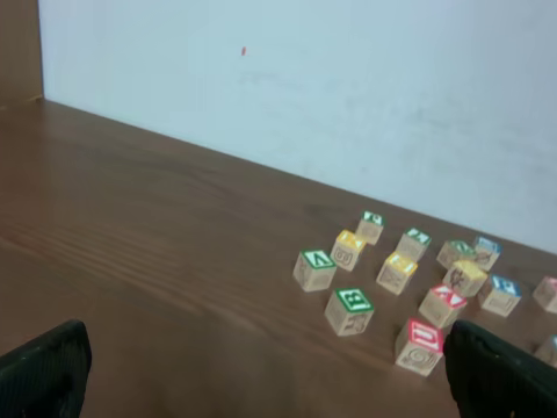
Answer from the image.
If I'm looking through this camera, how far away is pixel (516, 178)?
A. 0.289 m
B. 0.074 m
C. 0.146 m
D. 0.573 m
D. 0.573 m
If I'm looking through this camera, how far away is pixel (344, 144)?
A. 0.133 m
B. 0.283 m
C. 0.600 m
C. 0.600 m
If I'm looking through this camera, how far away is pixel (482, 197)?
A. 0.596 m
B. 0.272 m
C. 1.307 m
A. 0.596 m
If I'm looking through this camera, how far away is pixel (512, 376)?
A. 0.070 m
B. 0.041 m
A. 0.070 m
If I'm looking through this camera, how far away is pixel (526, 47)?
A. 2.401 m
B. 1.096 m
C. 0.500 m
C. 0.500 m
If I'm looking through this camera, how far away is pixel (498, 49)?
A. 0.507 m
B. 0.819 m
A. 0.507 m
